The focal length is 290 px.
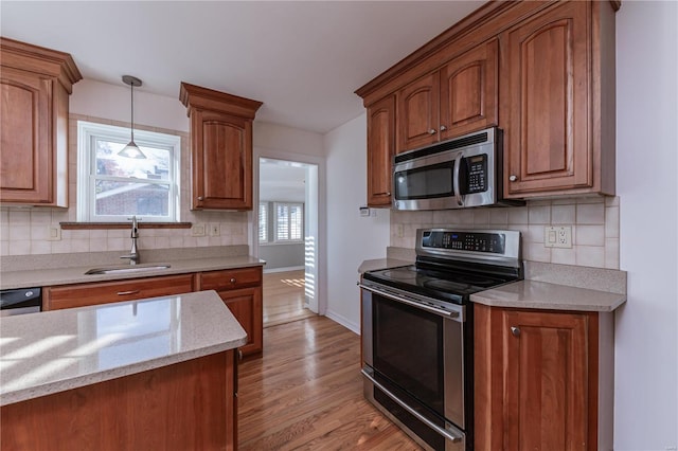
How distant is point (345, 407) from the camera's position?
1.97 meters

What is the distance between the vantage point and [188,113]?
274cm

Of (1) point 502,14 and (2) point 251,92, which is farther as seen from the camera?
(2) point 251,92

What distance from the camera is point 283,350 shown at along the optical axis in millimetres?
2793

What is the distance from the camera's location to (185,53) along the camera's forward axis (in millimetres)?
2029

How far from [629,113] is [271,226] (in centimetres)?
710

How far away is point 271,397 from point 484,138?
2.21 m

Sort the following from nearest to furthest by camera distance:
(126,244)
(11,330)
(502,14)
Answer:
(11,330)
(502,14)
(126,244)

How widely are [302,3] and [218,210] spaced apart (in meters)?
1.92

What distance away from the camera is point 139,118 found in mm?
2604

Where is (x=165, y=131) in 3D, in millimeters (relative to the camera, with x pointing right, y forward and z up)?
(-1642, 2721, 889)

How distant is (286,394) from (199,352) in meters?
1.54

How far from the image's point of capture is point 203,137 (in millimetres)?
2578

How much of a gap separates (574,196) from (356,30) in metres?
1.57

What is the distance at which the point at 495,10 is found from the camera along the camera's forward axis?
5.10ft

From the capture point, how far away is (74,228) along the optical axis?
91.9 inches

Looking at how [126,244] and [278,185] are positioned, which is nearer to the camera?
[126,244]

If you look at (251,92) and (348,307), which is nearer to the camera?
(251,92)

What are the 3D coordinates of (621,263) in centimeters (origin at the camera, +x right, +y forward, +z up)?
(139, 142, -19)

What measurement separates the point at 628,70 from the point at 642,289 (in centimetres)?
105

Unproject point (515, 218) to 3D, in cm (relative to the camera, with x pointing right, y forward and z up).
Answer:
(112, 182, 4)

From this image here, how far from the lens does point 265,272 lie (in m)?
7.13

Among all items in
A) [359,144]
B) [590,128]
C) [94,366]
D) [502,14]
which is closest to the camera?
[94,366]
